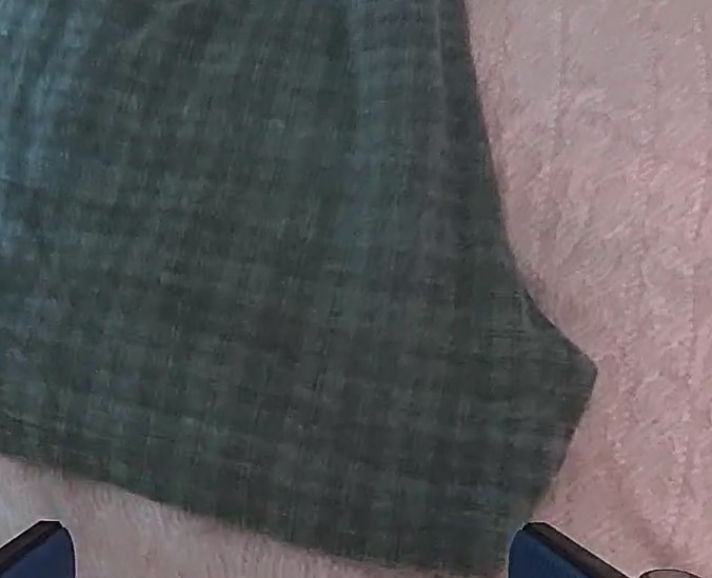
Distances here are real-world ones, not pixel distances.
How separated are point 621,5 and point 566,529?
23.4cm

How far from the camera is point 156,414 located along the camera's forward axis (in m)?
0.275

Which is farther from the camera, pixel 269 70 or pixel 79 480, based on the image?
pixel 269 70

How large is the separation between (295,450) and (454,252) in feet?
0.306

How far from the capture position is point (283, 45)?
12.80 inches

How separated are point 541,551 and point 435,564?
0.147 m

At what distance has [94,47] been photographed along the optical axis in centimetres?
32.4

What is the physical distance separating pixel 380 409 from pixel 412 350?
24 millimetres

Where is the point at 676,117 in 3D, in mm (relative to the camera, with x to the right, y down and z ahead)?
(141, -76, 319)

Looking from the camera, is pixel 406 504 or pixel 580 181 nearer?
pixel 406 504

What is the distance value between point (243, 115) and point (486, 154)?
0.099m

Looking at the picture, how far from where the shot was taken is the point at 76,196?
11.93 inches

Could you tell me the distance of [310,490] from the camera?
0.266 metres

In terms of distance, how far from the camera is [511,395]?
274 millimetres

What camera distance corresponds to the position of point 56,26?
0.328 metres

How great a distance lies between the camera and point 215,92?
31.8 cm

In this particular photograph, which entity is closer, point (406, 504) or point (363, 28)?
point (406, 504)

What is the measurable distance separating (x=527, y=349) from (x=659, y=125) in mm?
122

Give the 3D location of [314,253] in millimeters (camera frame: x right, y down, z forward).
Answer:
(-15, -13, 295)

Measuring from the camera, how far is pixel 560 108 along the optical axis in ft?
1.048

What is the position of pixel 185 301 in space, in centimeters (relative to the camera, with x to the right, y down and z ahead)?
(-6.3, 0.4, 28.8)
